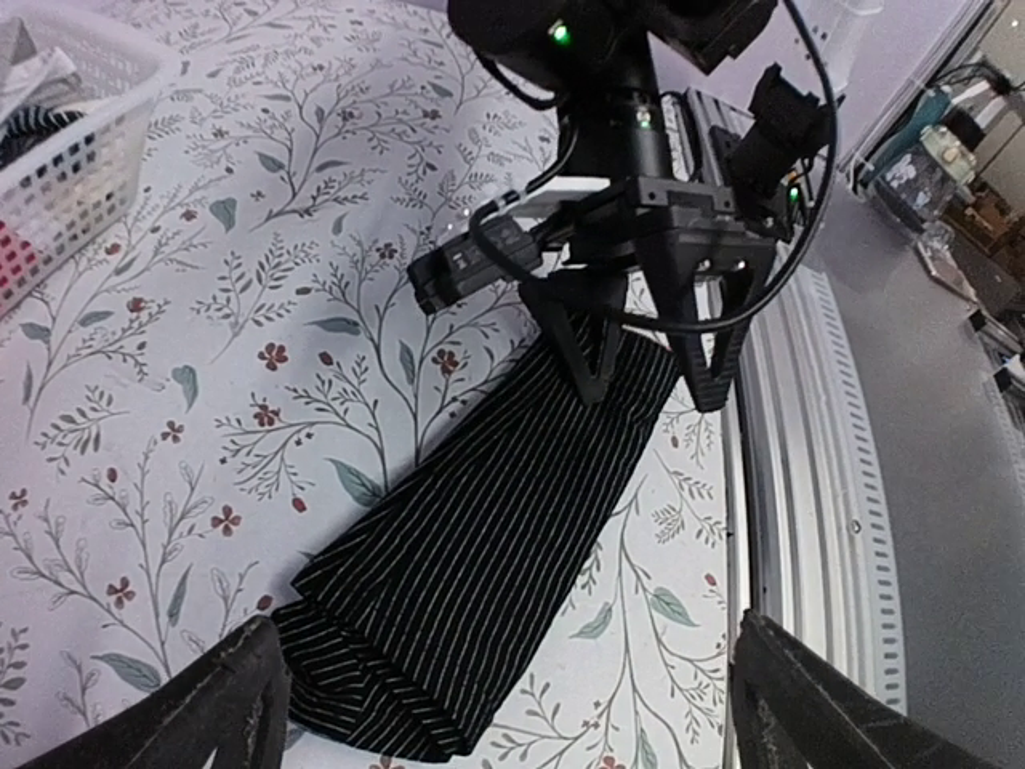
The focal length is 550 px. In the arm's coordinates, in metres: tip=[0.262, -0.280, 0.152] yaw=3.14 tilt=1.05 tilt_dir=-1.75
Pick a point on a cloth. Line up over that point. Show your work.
Cloth: pixel (425, 612)
Spot straight below the gripper: (419, 673)
Offset right in the picture ≈ 0.001 m
Offset up in the picture ≈ 0.026 m
Picture right, in the arm's axes = (cos(yaw), sin(yaw)) = (cos(3.14), sin(3.14)) = (-1.000, 0.002)
Picture up, in the arm's axes = (-sin(yaw), cos(yaw)) = (-0.002, -1.000)
Move = offset right · picture right + offset up · picture up = 0.001 · (-1.000, 0.002) + 0.026 · (-0.002, -1.000) = (-0.001, -0.026) m
Goal = tip + move = (0.262, -0.280) + (-0.001, -0.026) = (0.261, -0.306) m
Distance to move = √((-0.001)² + (-0.026)²) = 0.026 m
Already lined up (within 0.02 m)? 0.026 ≥ 0.02, so no
